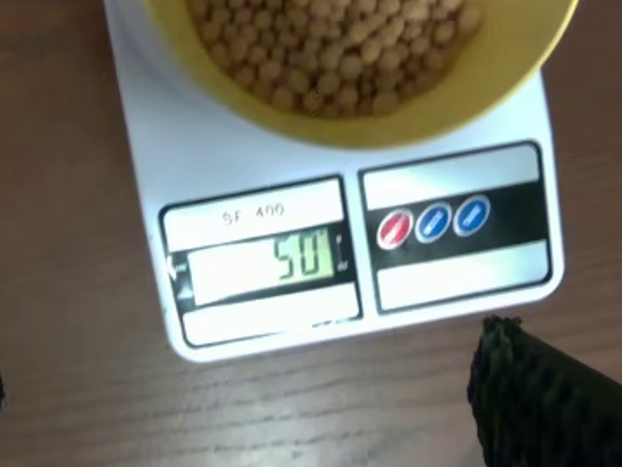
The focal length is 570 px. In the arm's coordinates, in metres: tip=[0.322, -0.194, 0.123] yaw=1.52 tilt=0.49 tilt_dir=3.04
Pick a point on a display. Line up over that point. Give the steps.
Display: at (284, 260)
Where the gripper would land: (221, 272)
Offset right in the image ≈ 0.023 m
Offset up in the image ≈ 0.005 m
Image right, in the arm's axes = (cos(yaw), sin(yaw)) = (cos(1.52), sin(1.52)) = (0.051, 0.999)
Image up, in the arm's axes = (-sin(yaw), cos(yaw)) = (-0.999, 0.051)
Move = offset right · image right + offset up · image up = 0.023 · (0.051, 0.999) + 0.005 · (-0.999, 0.051) = (-0.004, 0.023) m
Target = tip + move = (0.322, -0.194) + (-0.004, 0.023) = (0.318, -0.171) m
Distance to move = √((-0.004)² + 0.023²) = 0.023 m
Lined up already (within 0.02 m)? 0.023 ≥ 0.02, so no
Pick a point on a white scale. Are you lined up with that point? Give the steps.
White scale: at (319, 243)
Where the gripper would land: (221, 272)
Offset right in the image ≈ 0.035 m
Offset up in the image ≈ 0.011 m
Image right, in the arm's axes = (cos(yaw), sin(yaw)) = (cos(1.52), sin(1.52)) = (0.051, 0.999)
Image up, in the arm's axes = (-sin(yaw), cos(yaw)) = (-0.999, 0.051)
Move = offset right · image right + offset up · image up = 0.035 · (0.051, 0.999) + 0.011 · (-0.999, 0.051) = (-0.009, 0.036) m
Target = tip + move = (0.322, -0.194) + (-0.009, 0.036) = (0.313, -0.158) m
Distance to move = √((-0.009)² + 0.036²) = 0.037 m
Lined up (within 0.02 m)? 0.037 ≥ 0.02, so no
